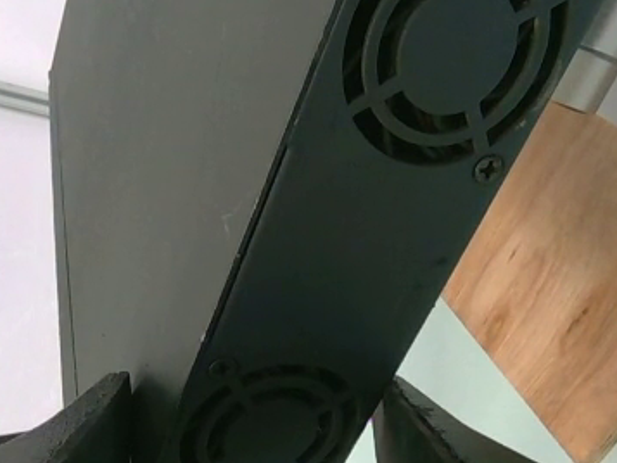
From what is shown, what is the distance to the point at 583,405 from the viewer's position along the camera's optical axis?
402mm

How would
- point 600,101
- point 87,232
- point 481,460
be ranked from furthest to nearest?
point 600,101, point 87,232, point 481,460

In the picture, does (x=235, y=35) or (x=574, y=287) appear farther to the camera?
(x=574, y=287)

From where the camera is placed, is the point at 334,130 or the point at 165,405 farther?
the point at 165,405

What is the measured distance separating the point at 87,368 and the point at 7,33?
88.3 cm

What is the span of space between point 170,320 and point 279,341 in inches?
1.07

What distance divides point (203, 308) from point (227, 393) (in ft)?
0.059

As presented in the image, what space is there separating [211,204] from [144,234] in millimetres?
46

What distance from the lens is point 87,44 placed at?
0.324 metres

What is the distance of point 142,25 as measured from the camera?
0.215 m

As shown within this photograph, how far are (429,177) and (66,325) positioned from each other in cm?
17.5

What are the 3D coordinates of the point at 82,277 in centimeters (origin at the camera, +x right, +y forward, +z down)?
(-8.0, 23.2, 1.6)

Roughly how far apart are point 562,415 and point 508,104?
13.66 inches

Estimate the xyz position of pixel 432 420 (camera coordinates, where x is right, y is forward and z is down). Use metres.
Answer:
(0.020, 0.111, 0.031)

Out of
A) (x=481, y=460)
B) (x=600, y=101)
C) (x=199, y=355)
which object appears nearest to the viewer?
(x=481, y=460)

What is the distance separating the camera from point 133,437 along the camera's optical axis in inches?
5.79

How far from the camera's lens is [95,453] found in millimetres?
103

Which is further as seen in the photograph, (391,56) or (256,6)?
(256,6)

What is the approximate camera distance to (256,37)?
0.122 metres

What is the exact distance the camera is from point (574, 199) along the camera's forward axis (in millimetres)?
436

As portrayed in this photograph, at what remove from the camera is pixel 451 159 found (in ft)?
0.384

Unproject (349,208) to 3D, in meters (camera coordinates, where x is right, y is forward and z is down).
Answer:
(0.007, 0.114, -0.004)

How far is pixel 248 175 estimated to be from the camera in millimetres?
114
